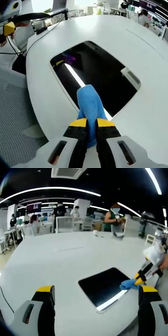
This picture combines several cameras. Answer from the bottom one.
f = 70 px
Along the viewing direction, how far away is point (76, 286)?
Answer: 270 millimeters
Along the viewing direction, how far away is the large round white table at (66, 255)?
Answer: 480 millimeters
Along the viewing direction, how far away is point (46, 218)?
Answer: 4228 millimeters
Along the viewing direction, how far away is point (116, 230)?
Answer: 1608 millimeters
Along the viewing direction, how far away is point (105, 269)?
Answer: 379 millimeters
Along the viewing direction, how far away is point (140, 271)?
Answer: 245 millimeters
